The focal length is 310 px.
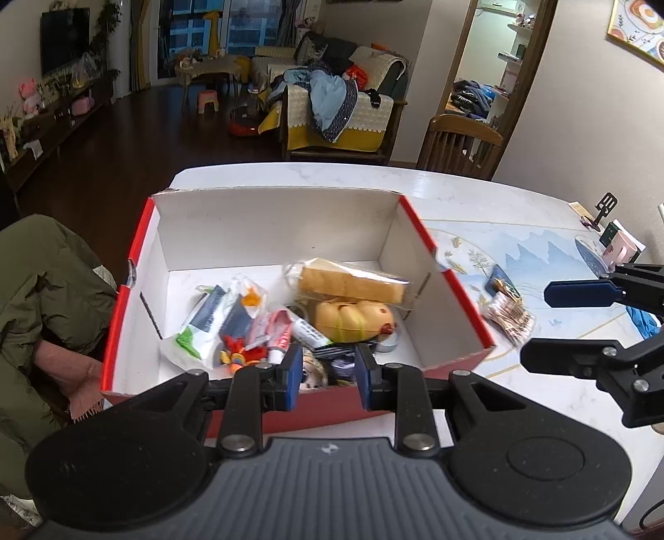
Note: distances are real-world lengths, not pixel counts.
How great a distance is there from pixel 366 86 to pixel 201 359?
2150 millimetres

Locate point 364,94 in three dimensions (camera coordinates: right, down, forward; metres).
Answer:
(0.226, -1.160, 1.729)

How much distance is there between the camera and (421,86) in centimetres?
184.8

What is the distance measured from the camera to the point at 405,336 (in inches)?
13.45

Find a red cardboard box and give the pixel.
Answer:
(464, 290)

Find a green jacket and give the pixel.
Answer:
(45, 290)

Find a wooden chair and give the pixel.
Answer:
[461, 145]

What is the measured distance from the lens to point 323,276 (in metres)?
0.290

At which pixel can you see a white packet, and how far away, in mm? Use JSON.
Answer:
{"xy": [207, 324], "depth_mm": 249}

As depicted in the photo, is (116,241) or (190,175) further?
(116,241)

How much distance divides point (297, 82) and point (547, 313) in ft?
6.375

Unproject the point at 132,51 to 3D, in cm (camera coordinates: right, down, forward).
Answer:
(-270.8, -310.7, 276.4)

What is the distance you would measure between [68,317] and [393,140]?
2.148 m

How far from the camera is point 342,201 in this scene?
0.338m

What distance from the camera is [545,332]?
0.382 m

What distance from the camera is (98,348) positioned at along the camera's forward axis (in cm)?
47.8

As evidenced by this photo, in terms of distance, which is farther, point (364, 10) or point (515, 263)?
point (364, 10)

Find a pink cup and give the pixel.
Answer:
[620, 249]

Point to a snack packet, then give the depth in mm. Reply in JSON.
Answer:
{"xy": [508, 315], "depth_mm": 367}

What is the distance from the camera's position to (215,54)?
3214mm

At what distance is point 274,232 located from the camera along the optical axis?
34.8 centimetres

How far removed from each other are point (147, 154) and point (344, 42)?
6.858 ft

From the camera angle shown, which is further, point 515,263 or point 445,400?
point 515,263
